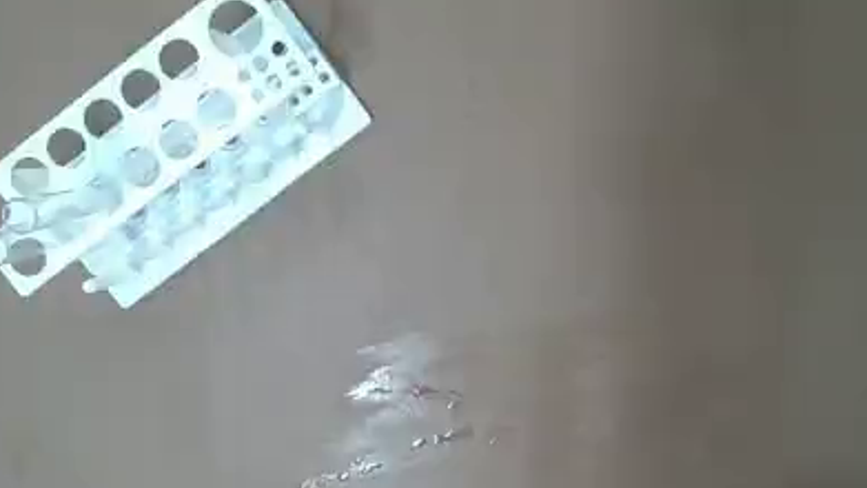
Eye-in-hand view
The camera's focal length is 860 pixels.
| longest extent of the white rack at column 156, row 143 | 238 millimetres. |
| the white rack at column 156, row 143 distance from lens | 485 millimetres. |
